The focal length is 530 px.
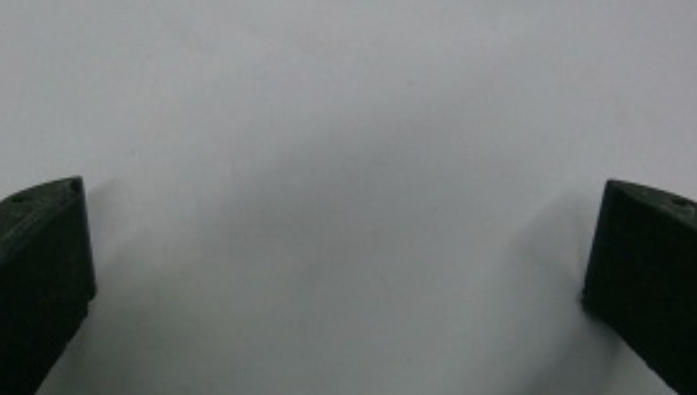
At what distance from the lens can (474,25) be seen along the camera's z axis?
130 millimetres

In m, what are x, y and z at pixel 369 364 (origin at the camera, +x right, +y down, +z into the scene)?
(0.003, 0.030, 0.100)

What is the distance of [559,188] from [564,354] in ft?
0.110

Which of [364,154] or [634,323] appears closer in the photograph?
[634,323]

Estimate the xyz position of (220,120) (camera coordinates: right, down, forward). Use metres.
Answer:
(-0.029, -0.017, 0.115)

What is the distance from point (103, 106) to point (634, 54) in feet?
0.411

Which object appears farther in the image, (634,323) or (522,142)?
(522,142)

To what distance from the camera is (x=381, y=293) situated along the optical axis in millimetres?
105

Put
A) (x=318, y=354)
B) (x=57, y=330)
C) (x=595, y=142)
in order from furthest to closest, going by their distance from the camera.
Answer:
1. (x=595, y=142)
2. (x=318, y=354)
3. (x=57, y=330)

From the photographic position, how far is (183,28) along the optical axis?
4.88 inches

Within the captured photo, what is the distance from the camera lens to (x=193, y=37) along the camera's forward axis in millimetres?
123

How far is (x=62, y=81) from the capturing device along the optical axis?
0.381ft

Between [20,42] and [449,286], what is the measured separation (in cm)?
11.4

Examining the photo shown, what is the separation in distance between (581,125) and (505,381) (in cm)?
5.8

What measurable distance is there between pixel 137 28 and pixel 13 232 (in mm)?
76

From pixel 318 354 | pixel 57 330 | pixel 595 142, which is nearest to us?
pixel 57 330

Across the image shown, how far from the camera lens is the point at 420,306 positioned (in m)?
0.105

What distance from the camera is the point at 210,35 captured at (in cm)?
12.4

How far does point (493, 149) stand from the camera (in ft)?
0.387

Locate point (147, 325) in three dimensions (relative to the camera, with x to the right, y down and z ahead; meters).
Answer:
(-0.038, 0.024, 0.099)

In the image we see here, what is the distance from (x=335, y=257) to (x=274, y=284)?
0.52 inches

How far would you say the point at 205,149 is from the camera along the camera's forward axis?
11.3 centimetres
